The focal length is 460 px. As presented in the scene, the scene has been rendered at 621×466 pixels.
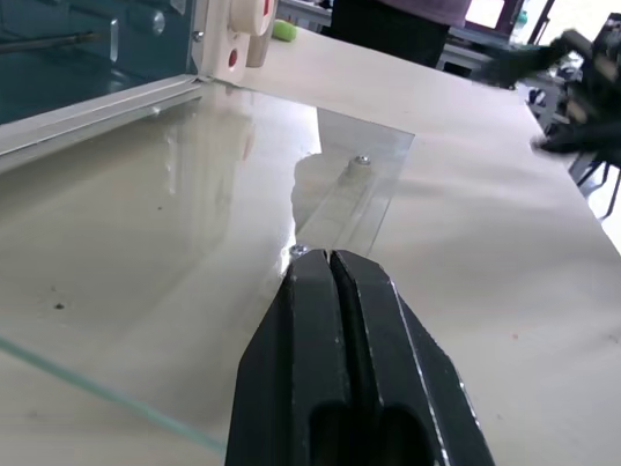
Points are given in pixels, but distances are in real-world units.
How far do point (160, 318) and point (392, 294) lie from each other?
0.12m

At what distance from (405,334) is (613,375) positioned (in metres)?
0.20

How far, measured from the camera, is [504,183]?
38.5 cm

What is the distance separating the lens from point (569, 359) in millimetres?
215

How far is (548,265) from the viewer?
0.954 ft

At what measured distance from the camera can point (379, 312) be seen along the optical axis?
7.0 centimetres

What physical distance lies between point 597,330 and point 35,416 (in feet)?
0.83

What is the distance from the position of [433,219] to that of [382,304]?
0.757 feet

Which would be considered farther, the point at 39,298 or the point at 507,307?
the point at 507,307

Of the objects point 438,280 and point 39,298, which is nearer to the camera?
point 39,298

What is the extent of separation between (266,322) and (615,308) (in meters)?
0.26

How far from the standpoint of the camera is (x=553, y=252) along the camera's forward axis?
12.04 inches

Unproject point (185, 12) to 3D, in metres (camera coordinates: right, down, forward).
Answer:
(-0.091, -0.162, 0.330)

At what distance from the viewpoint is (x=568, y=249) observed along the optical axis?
315mm

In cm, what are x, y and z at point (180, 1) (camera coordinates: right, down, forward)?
(-9.4, -16.8, 32.6)

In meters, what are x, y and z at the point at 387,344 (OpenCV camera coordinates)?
(0.011, 0.016, 0.065)

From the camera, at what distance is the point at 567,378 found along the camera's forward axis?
0.20 meters

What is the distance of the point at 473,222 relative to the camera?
311 mm

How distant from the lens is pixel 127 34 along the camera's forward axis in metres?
0.35

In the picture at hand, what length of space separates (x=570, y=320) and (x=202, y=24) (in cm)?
31.0
